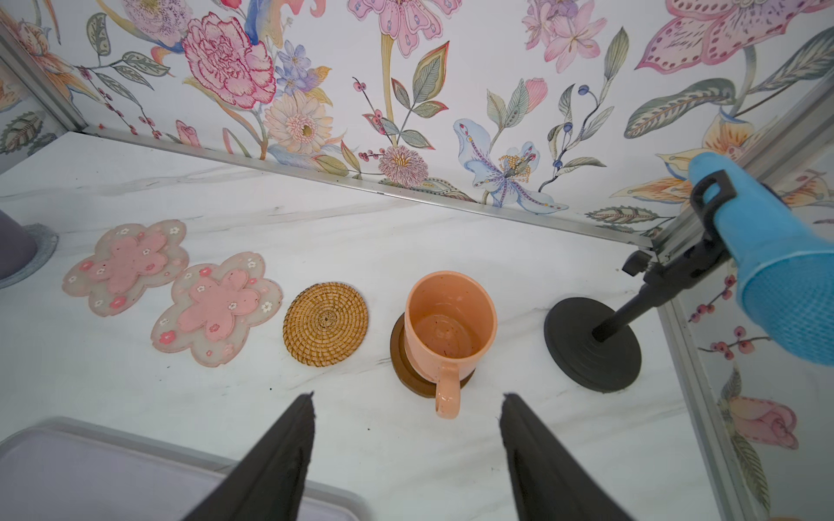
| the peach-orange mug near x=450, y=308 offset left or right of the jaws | right: 5 cm |
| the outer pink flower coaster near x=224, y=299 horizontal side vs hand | left |
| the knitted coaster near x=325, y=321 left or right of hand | left |
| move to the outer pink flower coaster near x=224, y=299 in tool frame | left: 25 cm; down: 15 cm; forward: 26 cm |
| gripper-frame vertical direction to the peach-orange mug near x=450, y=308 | down |
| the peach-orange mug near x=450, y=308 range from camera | 35 cm |
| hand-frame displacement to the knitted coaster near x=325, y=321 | left: 11 cm; down: 16 cm; forward: 24 cm |
